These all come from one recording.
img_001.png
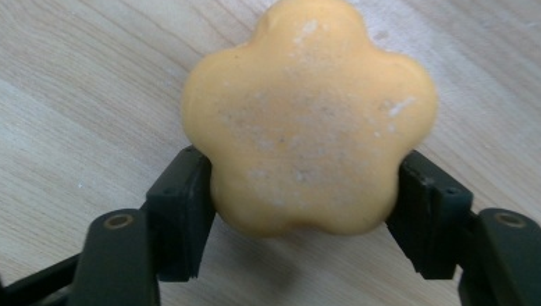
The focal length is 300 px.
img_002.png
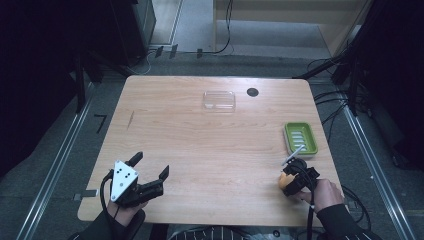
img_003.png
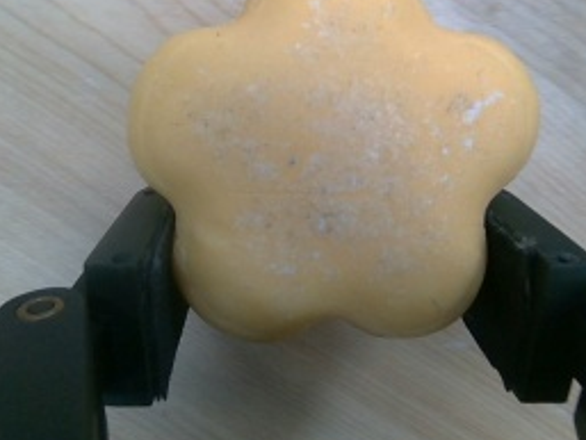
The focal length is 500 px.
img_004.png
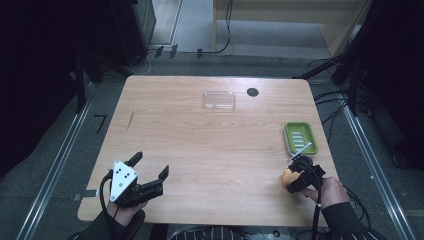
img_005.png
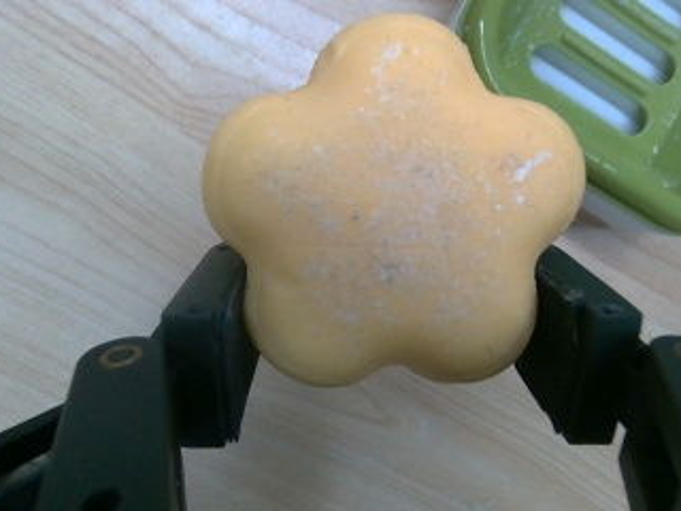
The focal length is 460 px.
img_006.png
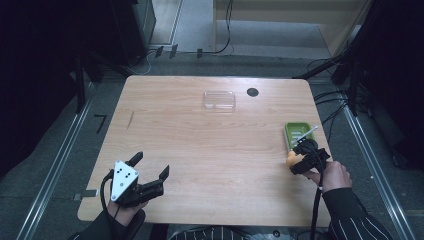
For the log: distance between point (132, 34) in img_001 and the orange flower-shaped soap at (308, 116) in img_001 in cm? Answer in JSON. {"value_cm": 6.6}
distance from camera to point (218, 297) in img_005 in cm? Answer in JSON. {"value_cm": 7.3}
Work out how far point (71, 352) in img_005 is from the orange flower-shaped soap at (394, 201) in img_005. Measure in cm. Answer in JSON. {"value_cm": 12.3}
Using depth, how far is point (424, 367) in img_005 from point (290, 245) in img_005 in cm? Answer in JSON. {"value_cm": 3.1}
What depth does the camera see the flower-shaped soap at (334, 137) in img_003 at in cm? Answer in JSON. {"value_cm": 7.0}
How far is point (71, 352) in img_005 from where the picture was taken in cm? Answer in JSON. {"value_cm": 14.4}
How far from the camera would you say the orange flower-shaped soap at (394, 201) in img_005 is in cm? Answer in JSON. {"value_cm": 7.1}
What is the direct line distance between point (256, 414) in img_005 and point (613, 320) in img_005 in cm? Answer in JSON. {"value_cm": 11.6}
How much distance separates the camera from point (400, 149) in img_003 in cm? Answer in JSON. {"value_cm": 7.1}
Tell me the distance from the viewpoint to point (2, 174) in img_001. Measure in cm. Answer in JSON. {"value_cm": 10.9}
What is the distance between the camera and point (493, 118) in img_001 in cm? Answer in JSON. {"value_cm": 10.4}
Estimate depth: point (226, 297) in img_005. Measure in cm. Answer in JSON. {"value_cm": 7.4}
